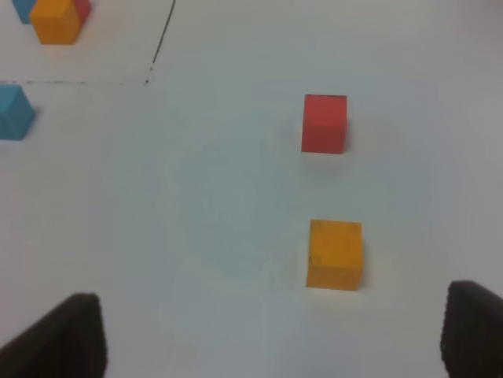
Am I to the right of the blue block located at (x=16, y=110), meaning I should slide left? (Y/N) Y
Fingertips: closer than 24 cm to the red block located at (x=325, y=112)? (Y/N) N
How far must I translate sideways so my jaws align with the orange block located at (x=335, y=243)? For the orange block located at (x=335, y=243): 6.7 cm right.
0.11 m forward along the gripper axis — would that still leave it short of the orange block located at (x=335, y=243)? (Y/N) Y
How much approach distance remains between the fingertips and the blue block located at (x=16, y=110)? The blue block located at (x=16, y=110) is 37.8 cm ahead.
